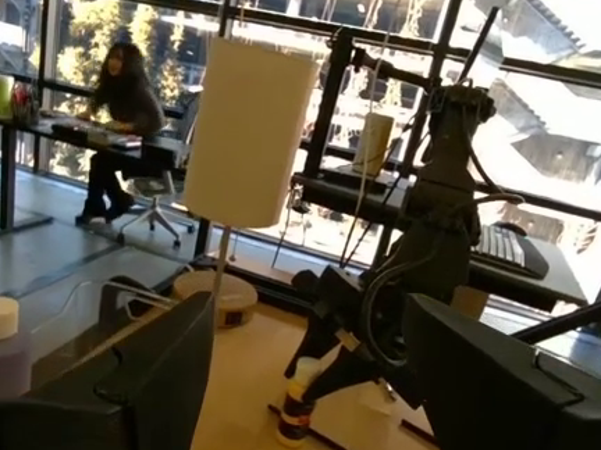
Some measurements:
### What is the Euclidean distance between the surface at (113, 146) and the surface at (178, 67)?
Approx. 1.61 m

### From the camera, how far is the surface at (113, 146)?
Approx. 2.09 m

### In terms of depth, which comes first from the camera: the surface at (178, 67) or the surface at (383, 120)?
The surface at (383, 120)

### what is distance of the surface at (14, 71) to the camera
Approx. 3.64 m

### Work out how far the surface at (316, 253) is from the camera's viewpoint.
Approx. 3.48 m

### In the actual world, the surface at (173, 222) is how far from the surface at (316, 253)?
Approx. 1.14 m

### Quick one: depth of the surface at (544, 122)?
Approx. 3.13 m

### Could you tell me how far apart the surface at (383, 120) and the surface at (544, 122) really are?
Approx. 2.10 m

